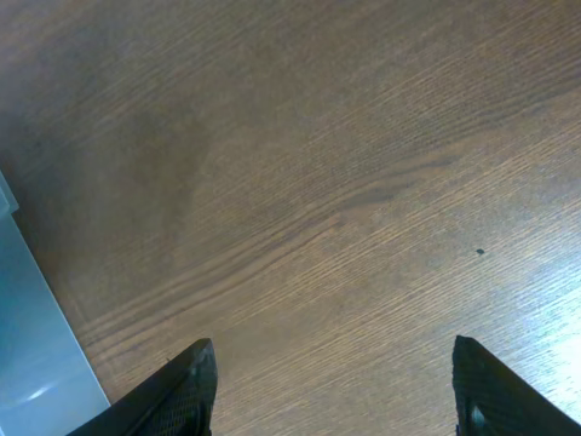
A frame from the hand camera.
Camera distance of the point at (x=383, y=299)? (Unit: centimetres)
29.3 centimetres from the camera.
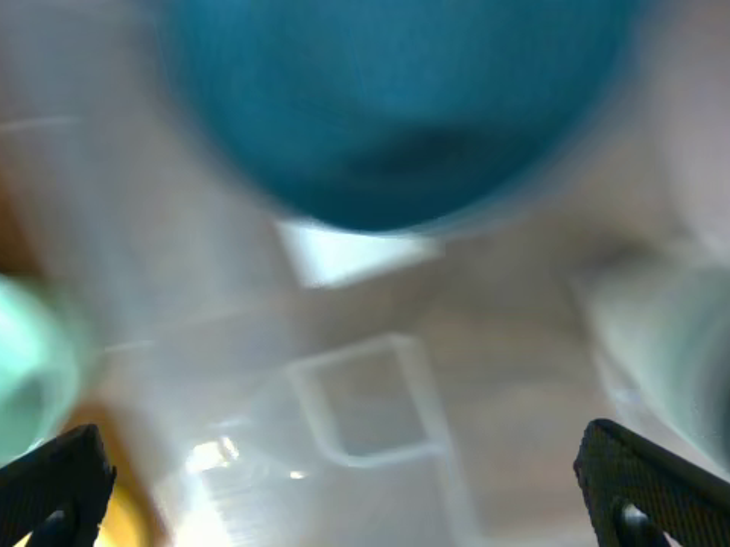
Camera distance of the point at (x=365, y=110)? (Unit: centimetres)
25.7 centimetres from the camera.
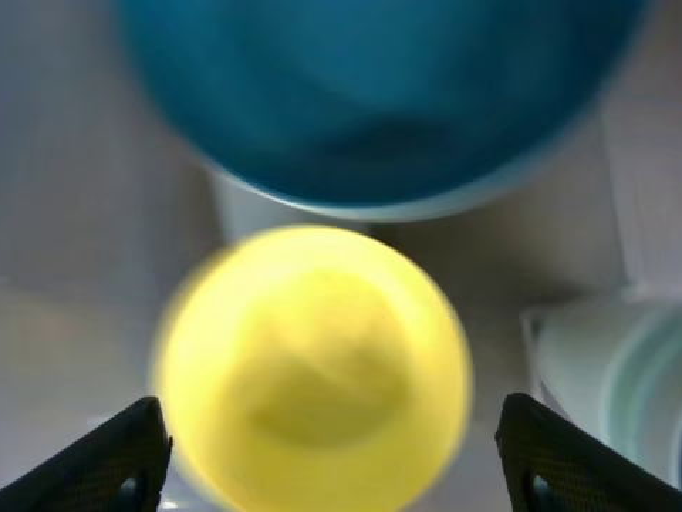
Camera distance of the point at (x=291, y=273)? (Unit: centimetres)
21.5 centimetres from the camera.
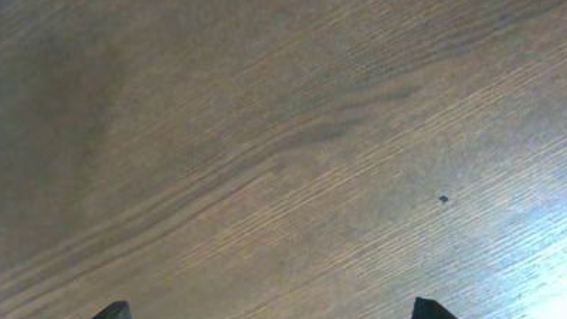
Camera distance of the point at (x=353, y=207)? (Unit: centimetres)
30.0 centimetres from the camera.
